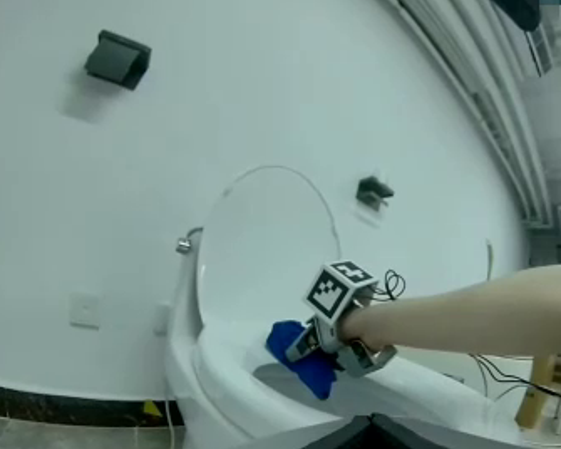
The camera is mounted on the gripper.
Please identify which of point [392, 253] and point [516, 211] is nearest the camera. Use a full sentence.
In the comparison between point [392, 253] and point [516, 211], the closer to the camera is point [392, 253].

Quick check: how far is point [416, 154] from point [516, 211]? Use a full sentence.
The Euclidean distance from point [416, 154] to point [516, 211] measures 284 centimeters.

In this picture, how far from the camera is point [238, 185]? Use a full sentence.
By my estimate, point [238, 185] is 60 centimeters from the camera.

Which one is closer up, point [484, 198] or point [392, 223]? Use a full sentence.
In the depth comparison of point [484, 198] and point [392, 223], the closer one is point [392, 223].

